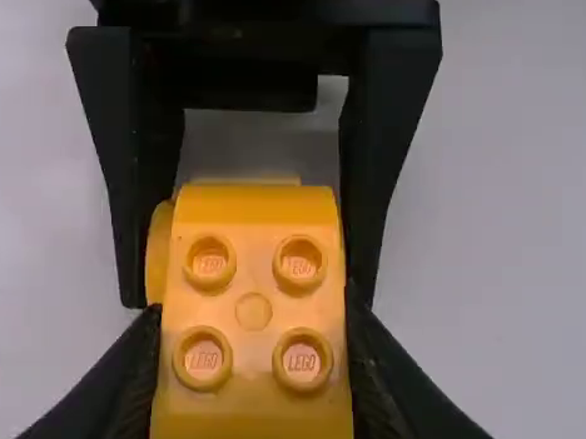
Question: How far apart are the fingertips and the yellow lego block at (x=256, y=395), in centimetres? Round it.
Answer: 2

